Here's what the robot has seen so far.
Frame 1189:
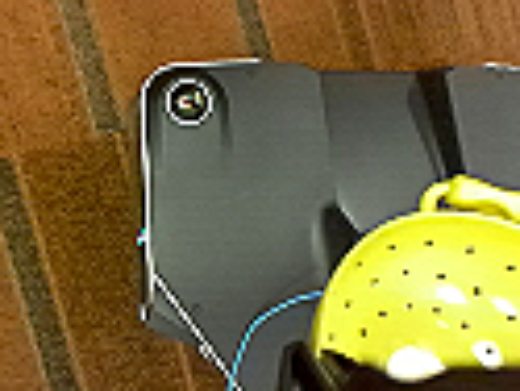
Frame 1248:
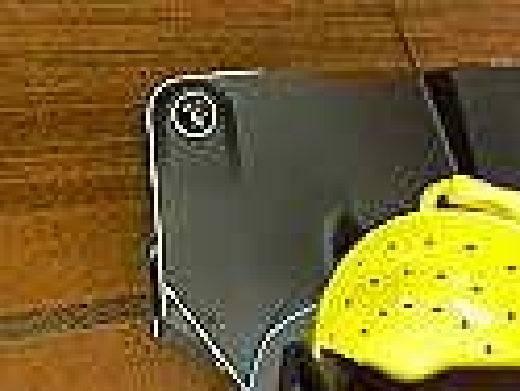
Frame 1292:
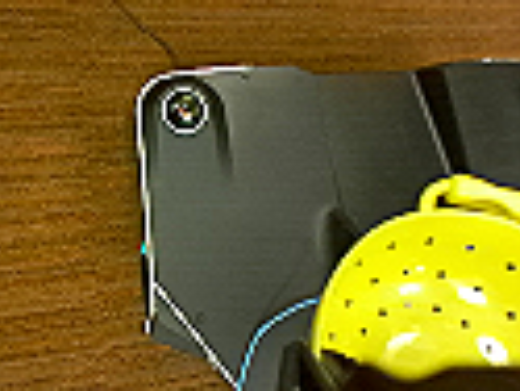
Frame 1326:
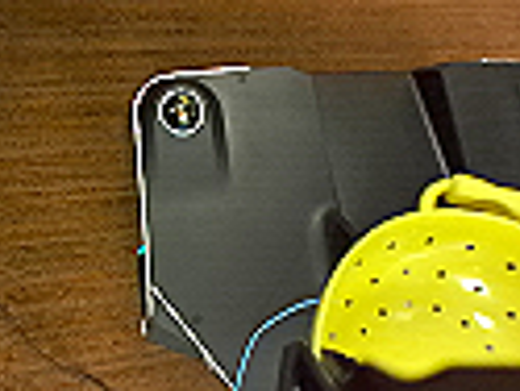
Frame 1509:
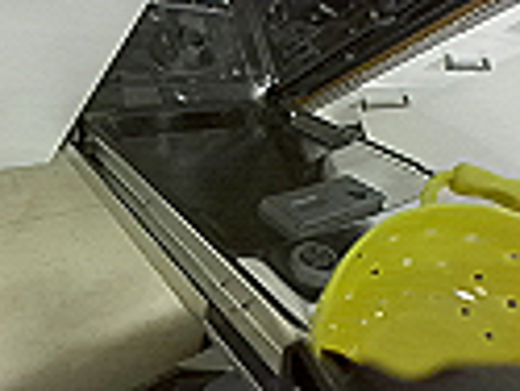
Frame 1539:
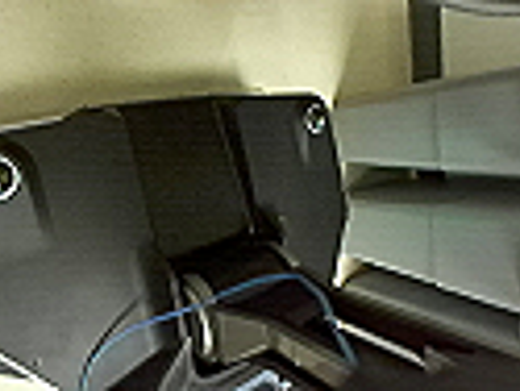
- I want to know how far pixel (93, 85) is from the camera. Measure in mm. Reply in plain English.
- Close to 759 millimetres.
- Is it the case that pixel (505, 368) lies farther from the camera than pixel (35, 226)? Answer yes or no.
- No
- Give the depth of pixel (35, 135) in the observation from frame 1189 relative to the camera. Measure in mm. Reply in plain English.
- Depth: 643 millimetres.
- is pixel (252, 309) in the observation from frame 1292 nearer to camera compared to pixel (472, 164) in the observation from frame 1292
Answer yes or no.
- Yes
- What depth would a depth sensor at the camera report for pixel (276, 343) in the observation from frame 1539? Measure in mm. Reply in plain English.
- 407 millimetres or so.
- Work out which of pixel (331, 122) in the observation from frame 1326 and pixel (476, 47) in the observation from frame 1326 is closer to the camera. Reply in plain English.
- Closer: pixel (331, 122) in the observation from frame 1326
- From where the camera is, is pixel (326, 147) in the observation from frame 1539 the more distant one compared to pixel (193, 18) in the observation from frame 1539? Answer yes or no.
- No
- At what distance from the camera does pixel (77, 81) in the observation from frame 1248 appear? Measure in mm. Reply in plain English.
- Its depth is about 685 millimetres.
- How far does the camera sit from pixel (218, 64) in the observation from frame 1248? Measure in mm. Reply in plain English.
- I'd estimate 750 millimetres.
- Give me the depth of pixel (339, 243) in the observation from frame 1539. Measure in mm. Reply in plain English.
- It's 790 millimetres away.
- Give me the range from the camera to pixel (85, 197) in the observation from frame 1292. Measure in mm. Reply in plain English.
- About 675 millimetres from the camera.
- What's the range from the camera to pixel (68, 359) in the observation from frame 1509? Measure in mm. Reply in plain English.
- The depth is 811 millimetres.
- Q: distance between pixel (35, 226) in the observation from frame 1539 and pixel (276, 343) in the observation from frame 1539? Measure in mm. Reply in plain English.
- Around 326 millimetres.
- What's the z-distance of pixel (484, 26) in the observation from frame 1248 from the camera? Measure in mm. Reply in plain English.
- 908 millimetres from the camera.
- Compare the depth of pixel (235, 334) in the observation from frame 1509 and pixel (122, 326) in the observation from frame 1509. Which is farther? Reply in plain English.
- Pixel (122, 326) in the observation from frame 1509, I'd say.
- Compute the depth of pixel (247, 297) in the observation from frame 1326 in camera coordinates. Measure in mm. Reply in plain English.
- 418 millimetres from the camera.
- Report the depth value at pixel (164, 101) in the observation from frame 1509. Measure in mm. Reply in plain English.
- The camera is 897 millimetres from pixel (164, 101) in the observation from frame 1509.
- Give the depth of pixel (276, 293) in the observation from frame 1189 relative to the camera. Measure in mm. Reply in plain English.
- It's 421 millimetres away.
